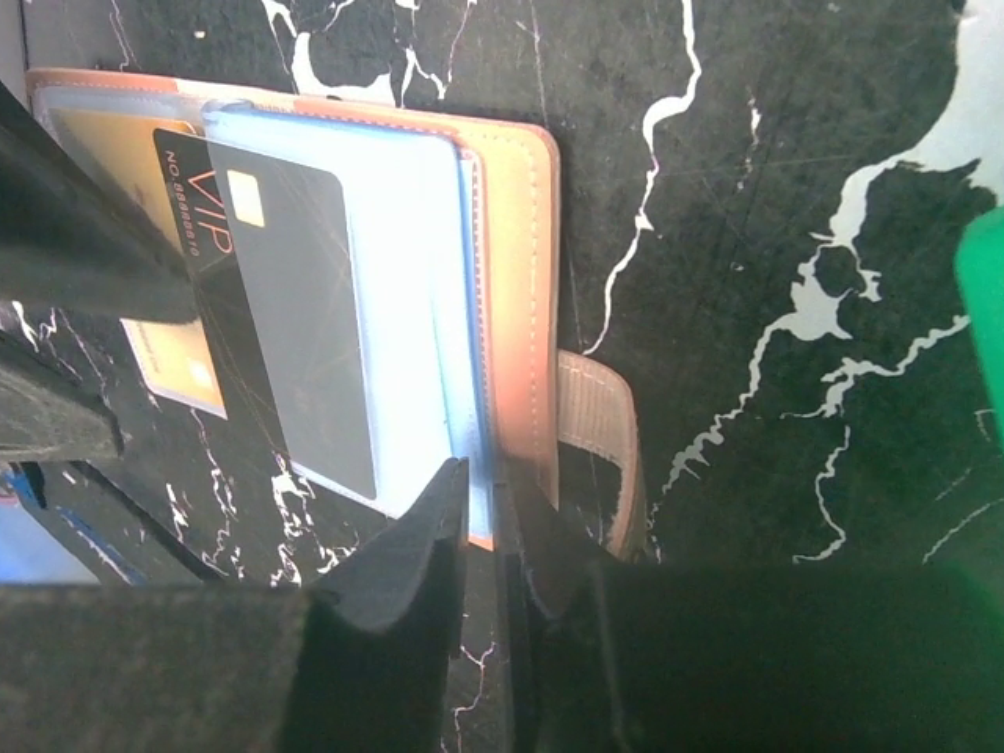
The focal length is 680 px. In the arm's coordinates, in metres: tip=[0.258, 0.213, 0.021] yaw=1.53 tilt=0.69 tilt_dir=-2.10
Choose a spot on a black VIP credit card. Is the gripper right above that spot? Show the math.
Black VIP credit card: at (259, 204)
Going straight down, the gripper lands at: (502, 450)
Error right in the picture ≈ -0.054 m
Error up in the picture ≈ 0.051 m
Picture right, in the arm's axes = (cos(yaw), sin(yaw)) = (cos(1.53), sin(1.53)) = (0.041, 0.999)
Picture up, in the arm's axes = (-sin(yaw), cos(yaw)) = (-0.999, 0.041)
Move = error right × picture right + error up × picture up = -0.054 × (0.041, 0.999) + 0.051 × (-0.999, 0.041) = (-0.053, -0.052) m
New position = tip + move = (0.258, 0.213) + (-0.053, -0.052) = (0.205, 0.161) m
Length of the move = √((-0.053)² + (-0.052)²) = 0.074 m
Lined up (within 0.02 m)? 0.074 ≥ 0.02, so no
